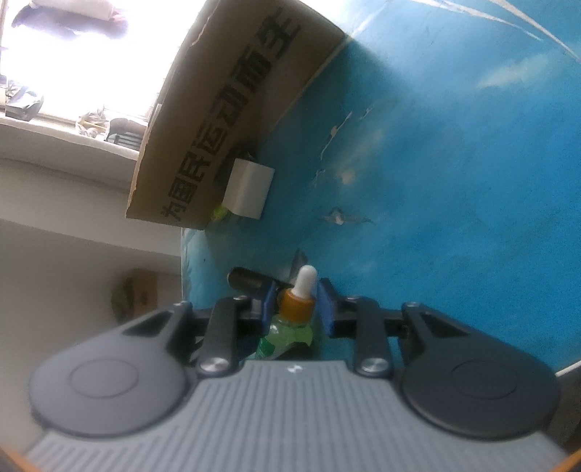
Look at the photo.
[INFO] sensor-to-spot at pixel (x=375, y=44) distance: 17 centimeters
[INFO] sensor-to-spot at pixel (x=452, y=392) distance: 4 centimeters
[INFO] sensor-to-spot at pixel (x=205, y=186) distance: 30 centimeters
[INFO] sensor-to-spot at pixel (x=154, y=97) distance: 187 centimeters
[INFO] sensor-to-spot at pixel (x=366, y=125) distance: 17 centimeters
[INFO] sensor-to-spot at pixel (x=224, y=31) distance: 16 centimeters
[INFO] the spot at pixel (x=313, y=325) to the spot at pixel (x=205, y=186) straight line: 21 centimeters
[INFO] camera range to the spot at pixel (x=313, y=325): 17 centimeters
